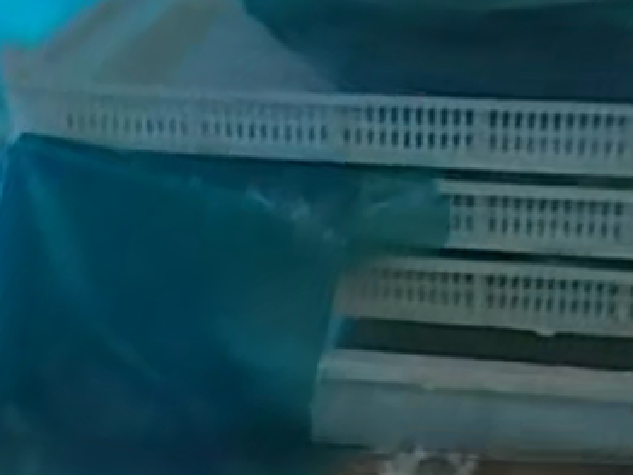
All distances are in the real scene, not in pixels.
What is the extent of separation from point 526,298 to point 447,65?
1.039 ft

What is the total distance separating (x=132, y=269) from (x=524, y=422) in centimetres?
28.0

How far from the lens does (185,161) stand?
0.882 meters

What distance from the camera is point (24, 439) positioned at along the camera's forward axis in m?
0.804

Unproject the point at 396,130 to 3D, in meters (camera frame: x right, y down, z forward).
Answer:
(0.053, -0.070, 0.854)

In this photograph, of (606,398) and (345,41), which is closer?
(606,398)

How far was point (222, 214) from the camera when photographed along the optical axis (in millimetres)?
868

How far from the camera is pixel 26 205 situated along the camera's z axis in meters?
0.850

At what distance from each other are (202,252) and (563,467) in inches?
11.17

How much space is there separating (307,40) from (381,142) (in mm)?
307

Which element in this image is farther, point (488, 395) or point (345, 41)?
point (345, 41)

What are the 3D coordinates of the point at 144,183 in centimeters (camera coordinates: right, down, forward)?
(-11.5, -3.6, 87.1)

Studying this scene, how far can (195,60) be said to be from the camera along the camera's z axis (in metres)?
1.110

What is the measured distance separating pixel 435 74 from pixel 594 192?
0.317 meters

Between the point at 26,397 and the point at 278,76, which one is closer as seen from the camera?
the point at 26,397

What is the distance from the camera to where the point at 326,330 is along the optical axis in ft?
2.957

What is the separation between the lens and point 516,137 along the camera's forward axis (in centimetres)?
83.2

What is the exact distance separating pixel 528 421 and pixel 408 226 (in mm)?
152

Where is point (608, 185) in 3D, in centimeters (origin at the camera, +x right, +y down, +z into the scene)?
(18.9, -3.4, 84.1)

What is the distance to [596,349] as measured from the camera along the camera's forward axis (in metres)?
0.877

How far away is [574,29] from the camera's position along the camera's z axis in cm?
110.7
